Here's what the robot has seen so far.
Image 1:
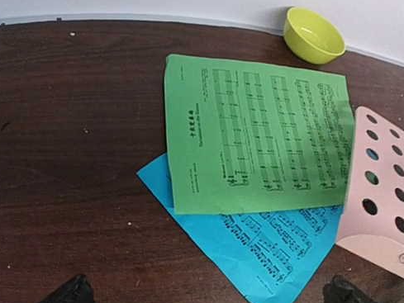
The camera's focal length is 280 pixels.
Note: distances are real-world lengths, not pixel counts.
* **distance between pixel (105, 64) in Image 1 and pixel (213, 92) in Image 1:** 5.6 inches
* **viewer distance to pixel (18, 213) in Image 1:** 9.0 inches
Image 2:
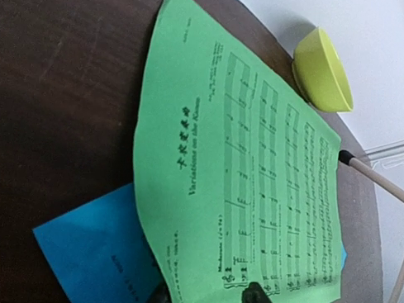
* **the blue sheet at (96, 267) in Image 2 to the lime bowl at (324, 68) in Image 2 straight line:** 11.1 inches
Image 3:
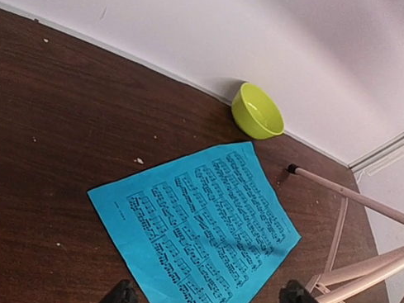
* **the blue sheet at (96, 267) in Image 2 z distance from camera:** 3.6 inches
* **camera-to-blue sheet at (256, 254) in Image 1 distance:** 10.5 inches
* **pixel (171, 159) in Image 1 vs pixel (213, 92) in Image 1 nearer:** pixel (171, 159) in Image 1
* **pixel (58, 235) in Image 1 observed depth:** 9.2 inches
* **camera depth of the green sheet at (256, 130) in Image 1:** 13.4 inches
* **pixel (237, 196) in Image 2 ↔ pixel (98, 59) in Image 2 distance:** 4.2 inches
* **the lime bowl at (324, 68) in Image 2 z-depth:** 10.7 inches
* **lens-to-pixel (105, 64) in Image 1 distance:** 12.9 inches
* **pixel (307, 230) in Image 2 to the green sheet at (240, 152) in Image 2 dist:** 4.6 inches
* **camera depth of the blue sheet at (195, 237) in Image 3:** 12.8 inches
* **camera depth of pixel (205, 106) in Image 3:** 18.5 inches
